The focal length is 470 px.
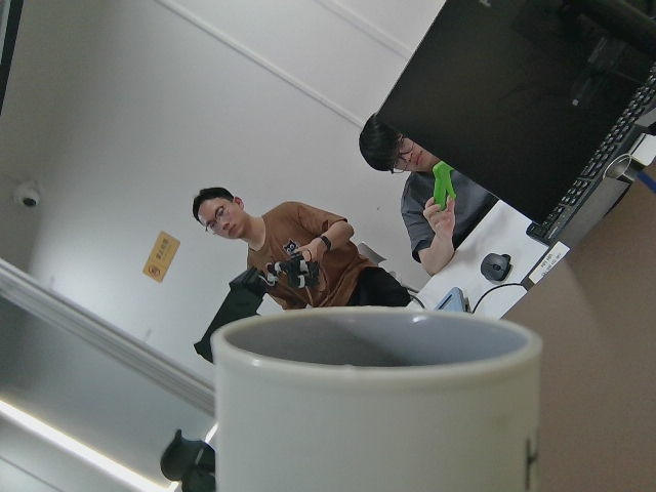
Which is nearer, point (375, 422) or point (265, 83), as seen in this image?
point (375, 422)

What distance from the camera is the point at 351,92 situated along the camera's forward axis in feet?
8.30

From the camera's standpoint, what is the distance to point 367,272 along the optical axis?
6.754 feet

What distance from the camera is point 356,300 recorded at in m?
2.03

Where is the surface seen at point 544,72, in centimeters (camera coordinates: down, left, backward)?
(-25.4, -31.8, -69.8)

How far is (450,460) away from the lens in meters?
0.09

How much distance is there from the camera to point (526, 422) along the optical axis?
0.345 feet

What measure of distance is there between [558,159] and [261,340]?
704mm

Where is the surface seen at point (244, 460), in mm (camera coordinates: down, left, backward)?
(45, 18, -100)

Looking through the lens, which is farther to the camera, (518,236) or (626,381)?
(518,236)

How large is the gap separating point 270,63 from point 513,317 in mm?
2178

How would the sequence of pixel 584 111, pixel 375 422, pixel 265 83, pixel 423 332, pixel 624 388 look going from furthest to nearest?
pixel 265 83, pixel 584 111, pixel 624 388, pixel 423 332, pixel 375 422

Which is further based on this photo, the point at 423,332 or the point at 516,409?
the point at 423,332

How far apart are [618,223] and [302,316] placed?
61.0cm

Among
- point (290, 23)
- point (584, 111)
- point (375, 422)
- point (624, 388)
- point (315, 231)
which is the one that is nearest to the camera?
point (375, 422)

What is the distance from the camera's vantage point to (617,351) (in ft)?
1.66

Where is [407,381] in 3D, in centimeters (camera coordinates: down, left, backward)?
(2.6, -1.5, -9.0)

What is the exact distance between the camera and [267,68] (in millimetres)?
2548

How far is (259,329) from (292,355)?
19mm

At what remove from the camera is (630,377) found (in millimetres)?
470

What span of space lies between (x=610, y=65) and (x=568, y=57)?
0.218ft

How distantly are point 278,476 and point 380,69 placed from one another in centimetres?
255.9

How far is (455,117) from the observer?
2.314 ft
